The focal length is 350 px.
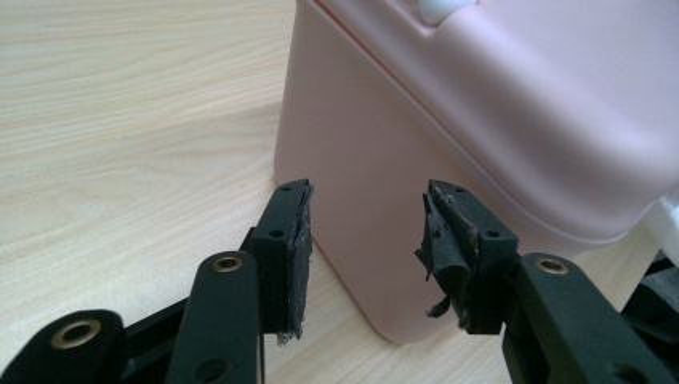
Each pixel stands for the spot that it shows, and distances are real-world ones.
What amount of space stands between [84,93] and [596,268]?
405mm

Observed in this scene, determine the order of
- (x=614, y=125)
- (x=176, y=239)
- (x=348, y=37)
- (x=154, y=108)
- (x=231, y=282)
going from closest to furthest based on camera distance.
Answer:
1. (x=231, y=282)
2. (x=614, y=125)
3. (x=348, y=37)
4. (x=176, y=239)
5. (x=154, y=108)

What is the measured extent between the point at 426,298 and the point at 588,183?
85mm

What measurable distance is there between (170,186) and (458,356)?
7.87 inches

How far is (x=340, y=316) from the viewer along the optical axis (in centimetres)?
19.4

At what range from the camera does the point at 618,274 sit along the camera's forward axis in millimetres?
274

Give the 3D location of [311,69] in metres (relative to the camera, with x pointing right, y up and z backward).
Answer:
(-0.013, 0.056, -0.158)

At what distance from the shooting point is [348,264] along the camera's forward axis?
19.4cm

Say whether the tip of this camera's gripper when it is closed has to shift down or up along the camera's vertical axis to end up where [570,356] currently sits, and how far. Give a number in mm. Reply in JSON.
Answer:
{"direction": "down", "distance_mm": 17}

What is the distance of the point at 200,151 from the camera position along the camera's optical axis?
239 millimetres

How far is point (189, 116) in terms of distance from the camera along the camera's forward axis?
0.841 ft

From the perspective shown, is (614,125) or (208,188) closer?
(614,125)

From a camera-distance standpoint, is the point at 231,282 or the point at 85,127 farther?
the point at 85,127

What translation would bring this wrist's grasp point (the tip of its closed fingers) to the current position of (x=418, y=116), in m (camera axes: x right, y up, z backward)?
(0.018, 0.033, -0.005)

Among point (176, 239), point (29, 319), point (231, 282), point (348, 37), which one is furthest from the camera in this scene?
point (176, 239)

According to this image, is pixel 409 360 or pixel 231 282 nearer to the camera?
pixel 231 282

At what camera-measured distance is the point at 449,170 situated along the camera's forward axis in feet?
0.324

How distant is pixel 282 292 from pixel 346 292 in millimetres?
134

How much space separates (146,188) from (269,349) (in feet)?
0.401

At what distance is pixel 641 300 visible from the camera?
0.331 metres

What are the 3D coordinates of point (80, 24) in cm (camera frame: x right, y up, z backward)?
(-21.6, 14.0, -28.8)

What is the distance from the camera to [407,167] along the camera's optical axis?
13.0cm

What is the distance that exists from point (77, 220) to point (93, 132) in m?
0.069

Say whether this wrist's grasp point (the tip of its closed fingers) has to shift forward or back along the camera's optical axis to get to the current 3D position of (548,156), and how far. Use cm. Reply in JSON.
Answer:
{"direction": "back", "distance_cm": 1.8}

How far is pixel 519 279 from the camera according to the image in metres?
0.072

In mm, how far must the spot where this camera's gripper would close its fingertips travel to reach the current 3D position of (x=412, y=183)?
22

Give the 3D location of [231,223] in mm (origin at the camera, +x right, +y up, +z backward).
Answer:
(-66, -19, -212)
